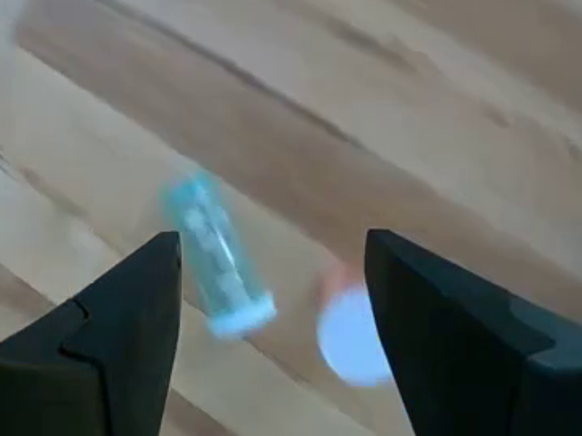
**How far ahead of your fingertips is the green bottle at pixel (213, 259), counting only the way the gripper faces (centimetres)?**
9.6 cm

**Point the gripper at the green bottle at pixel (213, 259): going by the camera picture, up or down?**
Down

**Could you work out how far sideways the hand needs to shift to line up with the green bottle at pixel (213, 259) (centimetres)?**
Left 1.9 cm

